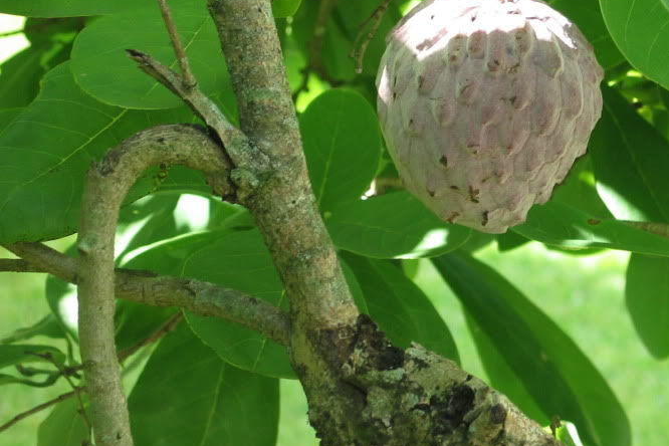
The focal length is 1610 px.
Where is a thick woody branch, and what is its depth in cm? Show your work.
Position in the image: (164, 291)
Endpoints: (5, 246), (287, 322)
Apparent size = sqrt((287 - 5)^2 + (322 - 246)^2) = 292 px
Physical size: about 10.3 cm
Distance from the camera = focal length * physical size / apparent size = 1610 * 10.3 / 292 = 56.8 cm
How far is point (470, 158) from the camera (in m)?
0.540
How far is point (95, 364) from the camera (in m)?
0.470
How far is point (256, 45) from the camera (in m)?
0.503
